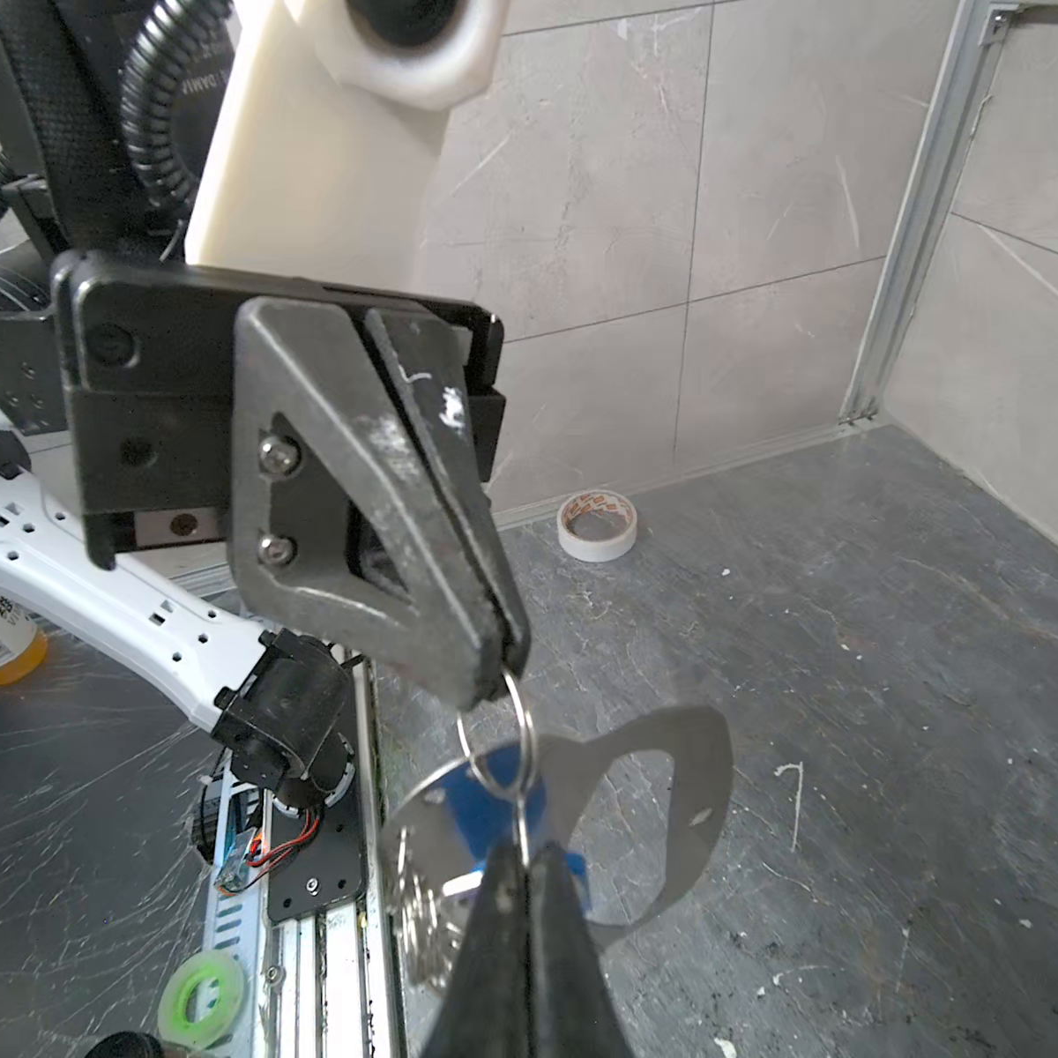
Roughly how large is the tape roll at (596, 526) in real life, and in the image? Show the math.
Real size ≈ 9.4 cm
Opposite edges: (555, 526), (637, 526)
Size in the image = 637 − 555 = 82 px
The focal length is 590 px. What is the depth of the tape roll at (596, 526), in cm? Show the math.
Distance from the camera = focal length × real size / size in the image = 590 × 9.4 / 82 = 67.6 cm
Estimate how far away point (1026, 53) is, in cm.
57.3
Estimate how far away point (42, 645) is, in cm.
62.7
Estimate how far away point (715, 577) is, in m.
0.626
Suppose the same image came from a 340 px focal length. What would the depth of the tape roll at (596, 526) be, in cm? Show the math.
Distance from the camera = focal length × real size / size in the image = 340 × 9.4 / 82 = 39.0 cm
